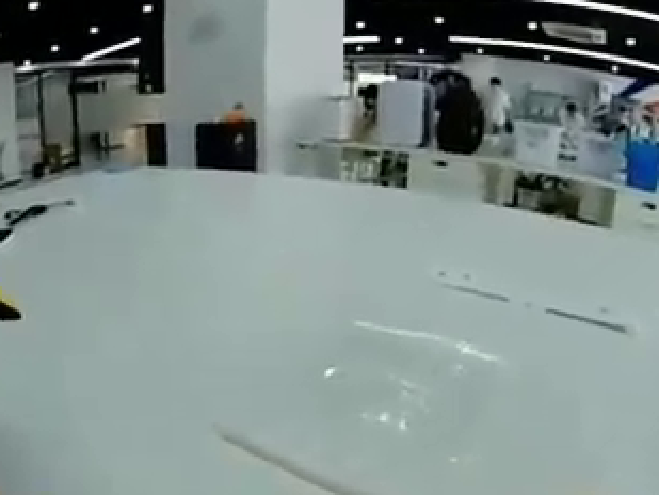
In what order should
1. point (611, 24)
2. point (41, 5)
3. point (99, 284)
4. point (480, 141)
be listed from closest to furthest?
point (99, 284) → point (480, 141) → point (41, 5) → point (611, 24)

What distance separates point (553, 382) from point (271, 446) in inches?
10.42

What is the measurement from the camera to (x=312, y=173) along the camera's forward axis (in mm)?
3079

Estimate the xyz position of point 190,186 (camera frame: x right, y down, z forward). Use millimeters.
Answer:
(-402, -183, 1272)

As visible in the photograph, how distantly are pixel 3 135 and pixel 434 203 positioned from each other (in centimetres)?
594.3

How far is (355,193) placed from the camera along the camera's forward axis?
1.201 metres

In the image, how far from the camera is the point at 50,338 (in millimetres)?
415

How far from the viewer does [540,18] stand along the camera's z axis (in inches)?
190.96

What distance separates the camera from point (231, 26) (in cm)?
265.3

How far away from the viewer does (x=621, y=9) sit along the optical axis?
12.164ft

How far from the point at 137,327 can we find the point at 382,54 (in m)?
6.125

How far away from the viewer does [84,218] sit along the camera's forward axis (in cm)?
92.0

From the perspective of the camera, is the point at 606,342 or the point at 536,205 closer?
the point at 606,342

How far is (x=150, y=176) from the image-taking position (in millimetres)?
1524

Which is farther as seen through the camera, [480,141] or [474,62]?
[474,62]

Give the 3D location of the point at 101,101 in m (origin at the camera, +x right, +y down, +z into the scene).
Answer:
(-3.179, -2.159, 5.595)

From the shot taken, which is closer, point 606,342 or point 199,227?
point 606,342

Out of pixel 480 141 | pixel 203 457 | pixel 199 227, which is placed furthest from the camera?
pixel 480 141

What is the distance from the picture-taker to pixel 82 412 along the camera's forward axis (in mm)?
305

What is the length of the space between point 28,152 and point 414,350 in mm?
6366

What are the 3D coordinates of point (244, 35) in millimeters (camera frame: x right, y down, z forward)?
(-521, -1362, 2612)

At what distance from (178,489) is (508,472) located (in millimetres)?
223

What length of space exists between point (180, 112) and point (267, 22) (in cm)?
94.7
